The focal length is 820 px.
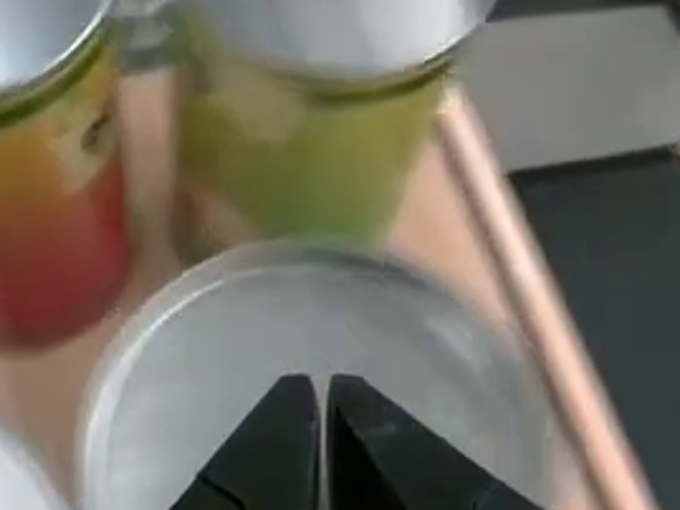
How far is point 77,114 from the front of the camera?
161 mm

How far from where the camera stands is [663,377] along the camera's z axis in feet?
3.944

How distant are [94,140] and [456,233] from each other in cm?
12.4

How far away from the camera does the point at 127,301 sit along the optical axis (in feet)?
0.747

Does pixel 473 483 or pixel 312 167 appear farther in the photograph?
pixel 312 167

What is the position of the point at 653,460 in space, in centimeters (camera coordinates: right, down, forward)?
(41.1, 27.3, 112.6)

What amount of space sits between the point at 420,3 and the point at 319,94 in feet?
0.100

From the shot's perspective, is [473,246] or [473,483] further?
[473,246]

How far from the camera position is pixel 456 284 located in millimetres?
248

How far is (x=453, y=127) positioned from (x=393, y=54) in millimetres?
141

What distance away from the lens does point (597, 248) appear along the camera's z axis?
4.293 feet

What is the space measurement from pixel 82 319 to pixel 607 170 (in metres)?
1.299

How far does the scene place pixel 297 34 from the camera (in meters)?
0.157

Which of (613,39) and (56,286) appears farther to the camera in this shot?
(613,39)

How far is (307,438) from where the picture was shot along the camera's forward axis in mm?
85

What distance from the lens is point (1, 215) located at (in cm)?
16.5

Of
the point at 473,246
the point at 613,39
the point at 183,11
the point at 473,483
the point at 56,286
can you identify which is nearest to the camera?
the point at 473,483

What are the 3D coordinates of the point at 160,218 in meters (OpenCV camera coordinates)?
(-0.054, -0.011, 0.244)

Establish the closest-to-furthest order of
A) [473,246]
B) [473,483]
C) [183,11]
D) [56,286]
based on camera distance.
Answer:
[473,483] < [183,11] < [56,286] < [473,246]

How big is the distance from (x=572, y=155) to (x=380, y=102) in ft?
4.287

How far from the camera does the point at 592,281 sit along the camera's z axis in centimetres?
126.9

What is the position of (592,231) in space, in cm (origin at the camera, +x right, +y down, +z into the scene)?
(38.6, -3.6, 132.6)

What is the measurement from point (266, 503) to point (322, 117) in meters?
0.105
